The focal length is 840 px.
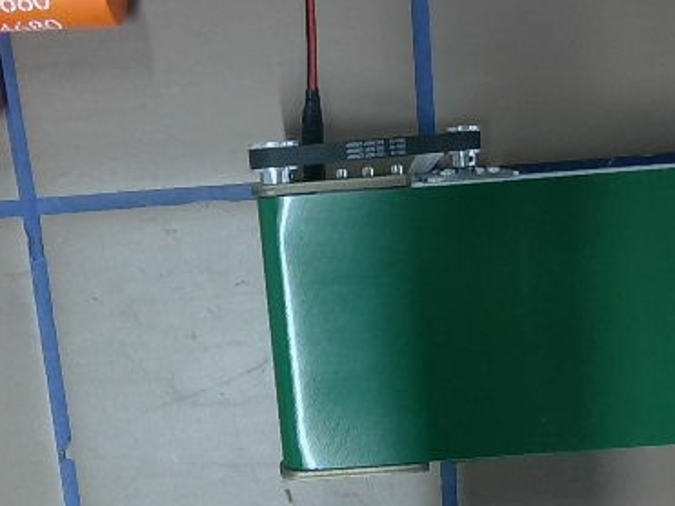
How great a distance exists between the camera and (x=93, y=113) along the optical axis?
0.505m

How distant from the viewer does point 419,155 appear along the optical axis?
45.0cm

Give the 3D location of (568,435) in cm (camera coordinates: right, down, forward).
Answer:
(12.4, 9.8, 44.3)

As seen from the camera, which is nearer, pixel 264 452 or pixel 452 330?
pixel 452 330

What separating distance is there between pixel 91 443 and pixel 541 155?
328 mm

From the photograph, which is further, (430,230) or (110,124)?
(110,124)

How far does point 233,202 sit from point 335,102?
0.084 metres

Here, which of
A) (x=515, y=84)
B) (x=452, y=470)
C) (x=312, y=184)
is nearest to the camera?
(x=312, y=184)

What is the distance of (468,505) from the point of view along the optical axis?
0.528 meters

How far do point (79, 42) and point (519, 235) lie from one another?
275 millimetres

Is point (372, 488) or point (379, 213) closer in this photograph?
point (379, 213)

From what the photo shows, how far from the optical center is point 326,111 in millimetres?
496

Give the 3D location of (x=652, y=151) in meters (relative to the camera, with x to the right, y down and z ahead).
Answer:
(0.185, -0.059, 0.493)

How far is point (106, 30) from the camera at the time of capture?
1.636 ft

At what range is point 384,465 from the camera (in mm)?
448

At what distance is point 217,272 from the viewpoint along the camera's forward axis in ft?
1.682

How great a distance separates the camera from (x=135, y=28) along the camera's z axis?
497 mm

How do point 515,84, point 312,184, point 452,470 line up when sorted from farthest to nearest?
point 452,470 > point 515,84 > point 312,184

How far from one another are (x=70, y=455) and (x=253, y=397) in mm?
123

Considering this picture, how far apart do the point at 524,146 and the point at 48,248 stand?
0.953ft

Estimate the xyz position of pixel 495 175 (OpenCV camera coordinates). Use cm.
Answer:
(8.1, -4.0, 43.4)

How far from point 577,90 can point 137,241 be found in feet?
0.899

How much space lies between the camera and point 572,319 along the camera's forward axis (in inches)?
17.20
